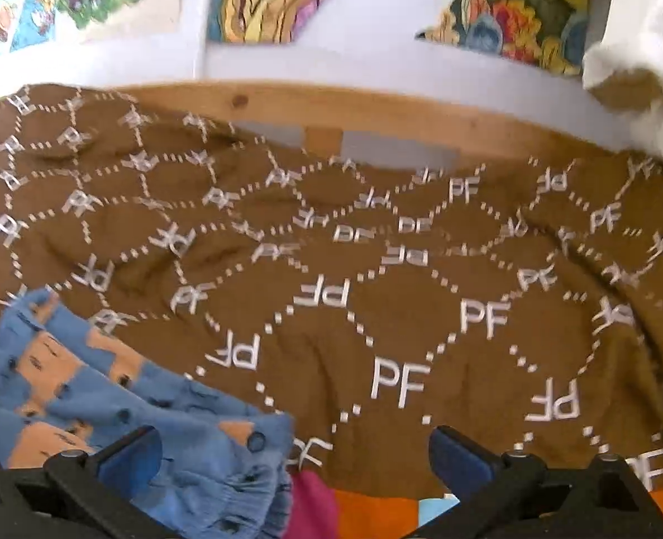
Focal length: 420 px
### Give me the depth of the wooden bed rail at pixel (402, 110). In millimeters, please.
474

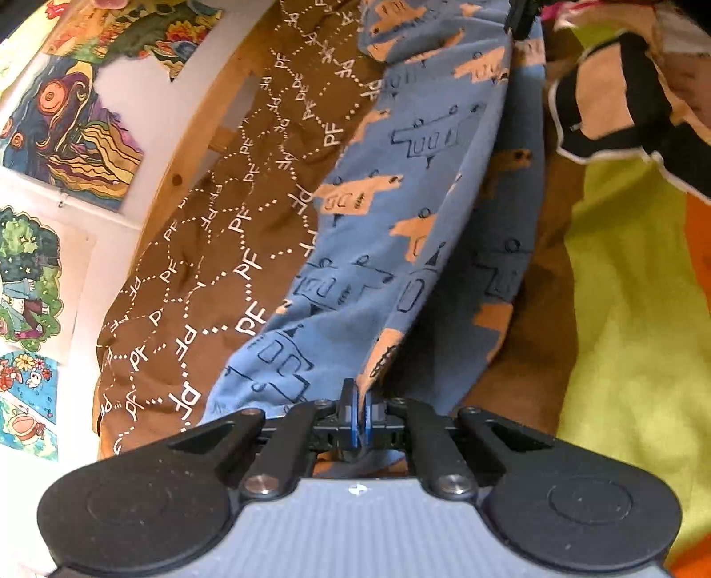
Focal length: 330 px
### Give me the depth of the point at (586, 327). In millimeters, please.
128

